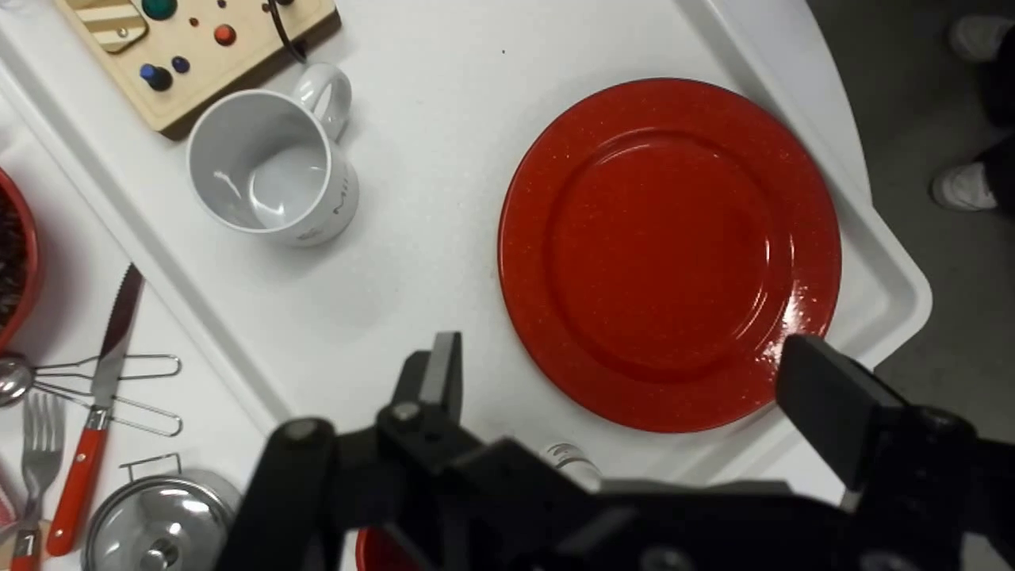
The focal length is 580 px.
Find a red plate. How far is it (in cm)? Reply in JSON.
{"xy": [668, 248], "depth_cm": 44.6}
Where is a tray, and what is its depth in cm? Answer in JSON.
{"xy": [308, 319], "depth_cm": 43.2}
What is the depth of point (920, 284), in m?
0.443
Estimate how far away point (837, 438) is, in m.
0.135
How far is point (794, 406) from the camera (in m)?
0.154
